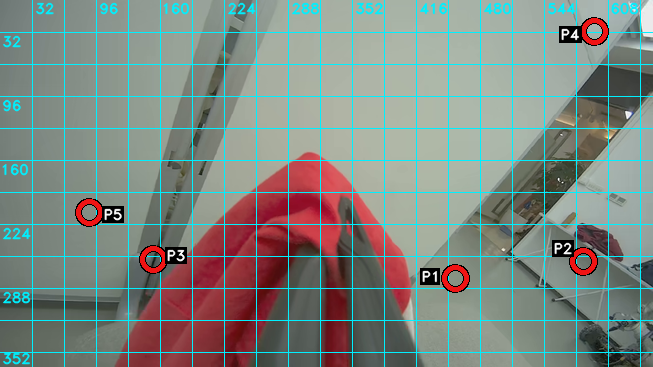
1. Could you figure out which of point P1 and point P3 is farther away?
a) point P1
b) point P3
a
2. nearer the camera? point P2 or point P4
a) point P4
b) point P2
a
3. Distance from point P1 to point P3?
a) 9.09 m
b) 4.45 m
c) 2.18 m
c
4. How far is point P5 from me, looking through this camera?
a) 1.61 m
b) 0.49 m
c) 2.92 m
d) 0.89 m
b
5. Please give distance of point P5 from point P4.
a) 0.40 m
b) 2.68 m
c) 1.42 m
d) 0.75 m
c
